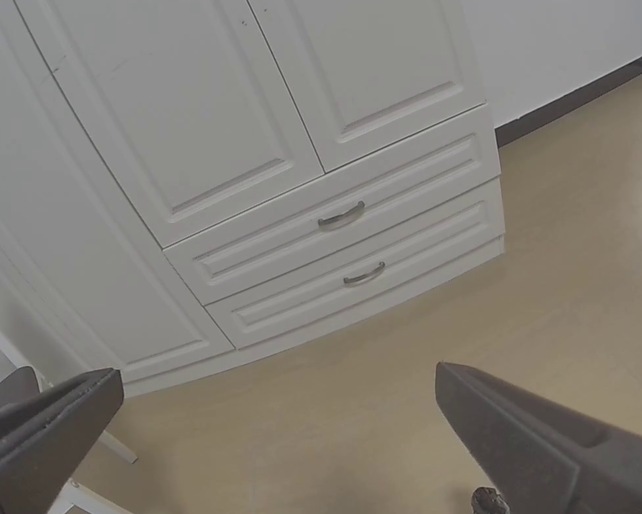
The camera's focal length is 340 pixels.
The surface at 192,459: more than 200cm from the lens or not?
no
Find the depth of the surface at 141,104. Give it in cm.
53.9cm
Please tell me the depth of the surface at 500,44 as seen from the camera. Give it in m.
1.103m
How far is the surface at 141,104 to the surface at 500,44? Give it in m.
1.308m
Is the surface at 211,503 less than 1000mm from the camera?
yes
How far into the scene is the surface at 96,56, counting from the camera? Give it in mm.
468mm
